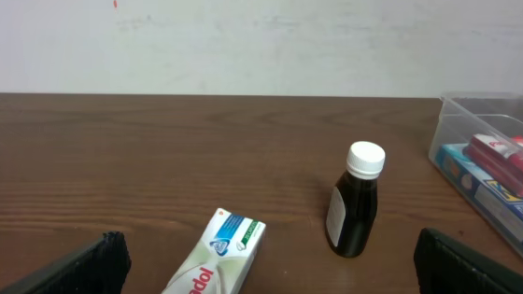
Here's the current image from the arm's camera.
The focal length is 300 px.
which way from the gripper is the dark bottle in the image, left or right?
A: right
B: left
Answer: A
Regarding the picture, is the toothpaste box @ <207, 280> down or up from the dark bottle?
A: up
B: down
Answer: B
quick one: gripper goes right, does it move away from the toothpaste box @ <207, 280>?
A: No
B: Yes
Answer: B
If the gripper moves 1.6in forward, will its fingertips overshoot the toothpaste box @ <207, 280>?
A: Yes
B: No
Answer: B
